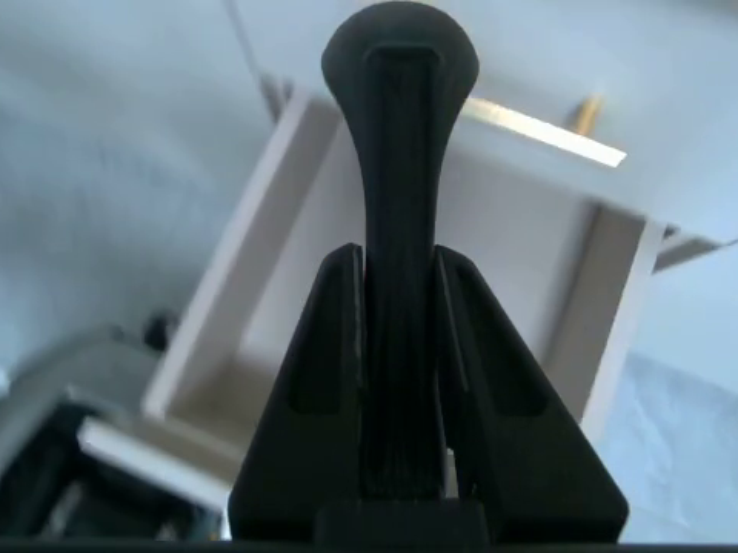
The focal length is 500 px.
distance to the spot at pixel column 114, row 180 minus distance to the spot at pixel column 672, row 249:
49.0 cm
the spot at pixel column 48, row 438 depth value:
65.7 cm
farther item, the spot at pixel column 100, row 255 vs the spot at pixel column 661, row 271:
the spot at pixel column 100, row 255
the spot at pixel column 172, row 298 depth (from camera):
91.1 cm
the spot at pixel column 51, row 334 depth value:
92.1 cm
